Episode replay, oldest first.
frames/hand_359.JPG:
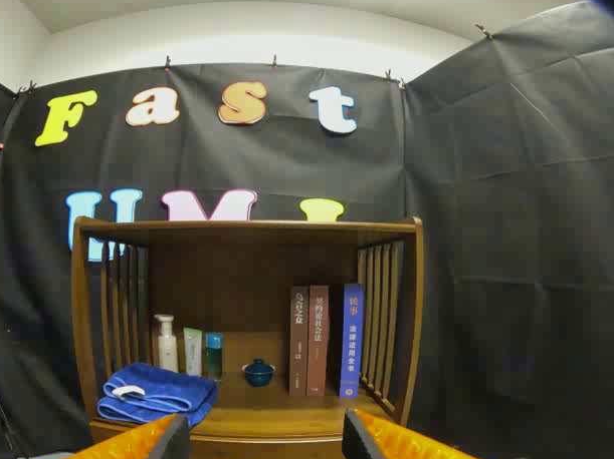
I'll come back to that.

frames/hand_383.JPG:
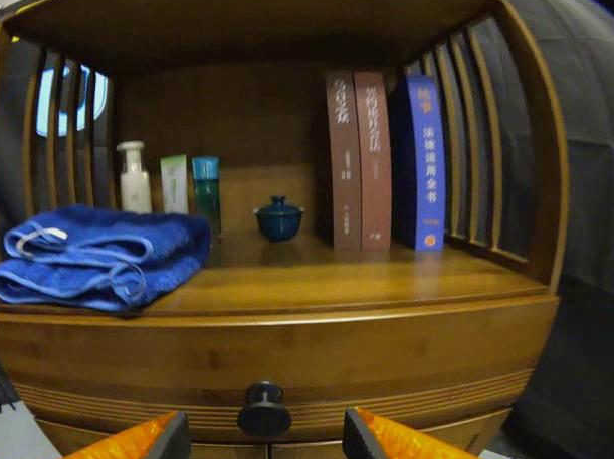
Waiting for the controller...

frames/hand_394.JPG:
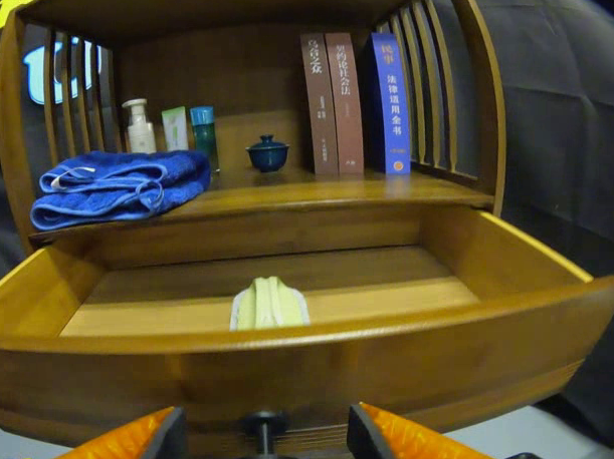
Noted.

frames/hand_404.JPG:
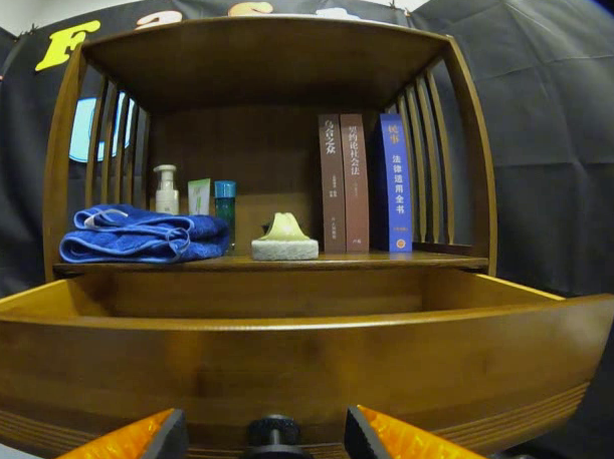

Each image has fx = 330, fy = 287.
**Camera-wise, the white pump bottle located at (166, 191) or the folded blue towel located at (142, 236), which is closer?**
the folded blue towel

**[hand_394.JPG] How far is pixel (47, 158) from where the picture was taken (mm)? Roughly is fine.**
792 mm

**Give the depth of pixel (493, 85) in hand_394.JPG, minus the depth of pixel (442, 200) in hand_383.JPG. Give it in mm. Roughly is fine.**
-113 mm

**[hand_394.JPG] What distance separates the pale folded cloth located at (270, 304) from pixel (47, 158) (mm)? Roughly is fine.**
1007 mm

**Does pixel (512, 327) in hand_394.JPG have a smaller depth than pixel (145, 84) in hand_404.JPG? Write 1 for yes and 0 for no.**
1

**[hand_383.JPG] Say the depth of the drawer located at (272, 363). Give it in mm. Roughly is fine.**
214 mm

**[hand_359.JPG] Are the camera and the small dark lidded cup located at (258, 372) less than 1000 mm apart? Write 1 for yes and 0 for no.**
1

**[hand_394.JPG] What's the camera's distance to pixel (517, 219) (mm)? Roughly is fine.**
790 mm

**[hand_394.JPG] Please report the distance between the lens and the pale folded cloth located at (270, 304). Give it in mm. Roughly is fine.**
279 mm

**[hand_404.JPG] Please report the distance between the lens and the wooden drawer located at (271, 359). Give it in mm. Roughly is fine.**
131 mm

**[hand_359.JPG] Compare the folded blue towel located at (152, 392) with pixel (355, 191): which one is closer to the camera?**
the folded blue towel located at (152, 392)

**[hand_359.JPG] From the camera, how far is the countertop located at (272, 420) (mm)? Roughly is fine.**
472 mm

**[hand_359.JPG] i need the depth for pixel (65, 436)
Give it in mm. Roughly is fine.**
834 mm

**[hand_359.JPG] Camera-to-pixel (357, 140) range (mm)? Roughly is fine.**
1371 mm

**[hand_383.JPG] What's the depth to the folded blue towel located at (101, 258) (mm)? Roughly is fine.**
219 mm

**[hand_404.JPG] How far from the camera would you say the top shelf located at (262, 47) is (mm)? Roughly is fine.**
442 mm

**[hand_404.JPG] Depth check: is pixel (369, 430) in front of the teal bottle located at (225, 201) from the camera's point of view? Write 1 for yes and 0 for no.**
1

